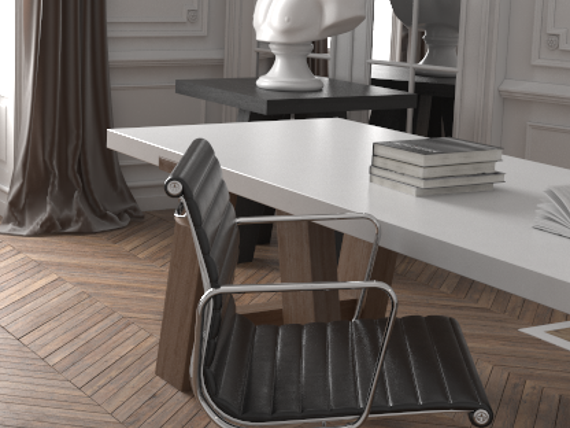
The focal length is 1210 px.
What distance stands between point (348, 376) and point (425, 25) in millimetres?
3299

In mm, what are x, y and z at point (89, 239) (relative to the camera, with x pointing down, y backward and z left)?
(117, -5505, 893)

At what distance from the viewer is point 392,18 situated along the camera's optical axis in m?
5.49

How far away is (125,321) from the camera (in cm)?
433

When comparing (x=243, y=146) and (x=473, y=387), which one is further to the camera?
(x=243, y=146)

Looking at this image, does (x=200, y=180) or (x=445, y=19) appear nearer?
(x=200, y=180)

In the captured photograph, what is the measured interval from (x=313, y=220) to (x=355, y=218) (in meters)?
0.09

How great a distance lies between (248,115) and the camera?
16.8 ft

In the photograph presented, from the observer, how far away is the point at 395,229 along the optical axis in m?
2.63

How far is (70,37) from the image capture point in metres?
5.61

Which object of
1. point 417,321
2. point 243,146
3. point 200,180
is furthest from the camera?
point 243,146

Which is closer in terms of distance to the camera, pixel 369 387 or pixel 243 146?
pixel 369 387

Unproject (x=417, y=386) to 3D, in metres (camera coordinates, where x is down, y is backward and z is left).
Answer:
(0.31, -2.25, -0.24)

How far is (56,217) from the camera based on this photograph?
18.4 ft

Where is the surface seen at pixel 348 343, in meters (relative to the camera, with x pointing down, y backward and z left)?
(0.26, -2.51, -0.13)

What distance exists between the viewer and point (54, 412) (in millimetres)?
3466

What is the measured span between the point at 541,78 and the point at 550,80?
37mm

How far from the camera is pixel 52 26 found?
554 cm

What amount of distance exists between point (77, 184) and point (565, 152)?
7.23 ft

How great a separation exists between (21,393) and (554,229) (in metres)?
1.74

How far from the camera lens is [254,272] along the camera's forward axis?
16.7 feet

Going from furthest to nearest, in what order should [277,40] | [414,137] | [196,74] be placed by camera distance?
[196,74] → [277,40] → [414,137]

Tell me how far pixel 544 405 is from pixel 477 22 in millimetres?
1995
